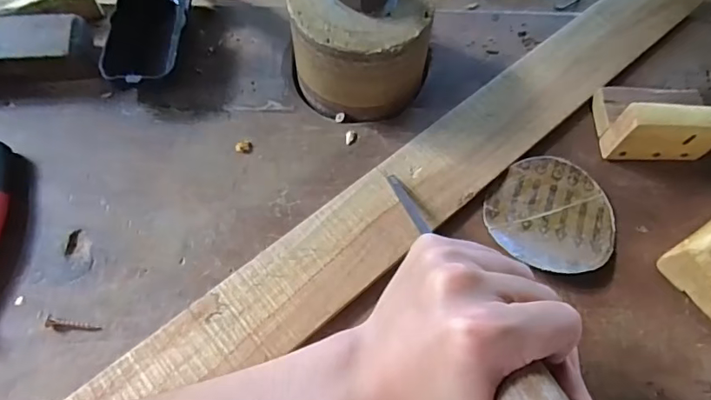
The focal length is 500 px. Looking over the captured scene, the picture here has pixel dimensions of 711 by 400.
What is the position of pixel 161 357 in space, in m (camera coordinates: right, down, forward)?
(-0.114, 0.093, 0.298)

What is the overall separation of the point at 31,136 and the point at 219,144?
13.0cm

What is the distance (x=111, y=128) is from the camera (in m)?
0.376

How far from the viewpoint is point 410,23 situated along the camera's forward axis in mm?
334

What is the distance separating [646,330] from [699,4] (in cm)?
32.0

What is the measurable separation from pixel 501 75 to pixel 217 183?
0.237m

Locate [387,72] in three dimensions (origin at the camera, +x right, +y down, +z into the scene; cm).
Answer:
(2.2, -8.7, 34.1)

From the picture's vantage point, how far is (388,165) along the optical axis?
36.0 centimetres

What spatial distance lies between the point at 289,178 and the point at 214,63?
0.398 feet

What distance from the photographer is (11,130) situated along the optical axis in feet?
1.210

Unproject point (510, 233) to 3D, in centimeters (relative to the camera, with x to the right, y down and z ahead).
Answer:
(10.9, 2.3, 34.2)

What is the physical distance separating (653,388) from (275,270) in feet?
0.823

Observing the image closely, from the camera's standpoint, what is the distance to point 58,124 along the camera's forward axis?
1.231 ft

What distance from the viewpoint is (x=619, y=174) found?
369 millimetres

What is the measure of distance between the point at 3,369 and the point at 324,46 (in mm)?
275

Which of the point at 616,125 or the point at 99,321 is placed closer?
the point at 99,321

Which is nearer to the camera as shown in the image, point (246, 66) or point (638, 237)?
point (638, 237)

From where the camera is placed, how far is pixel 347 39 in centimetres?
32.7

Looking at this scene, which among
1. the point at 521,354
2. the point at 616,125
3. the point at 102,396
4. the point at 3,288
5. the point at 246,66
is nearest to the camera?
the point at 521,354

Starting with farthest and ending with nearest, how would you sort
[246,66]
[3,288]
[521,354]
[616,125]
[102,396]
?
[246,66] → [616,125] → [3,288] → [102,396] → [521,354]

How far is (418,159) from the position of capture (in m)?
0.363

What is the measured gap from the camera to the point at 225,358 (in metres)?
0.299

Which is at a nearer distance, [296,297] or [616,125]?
[296,297]
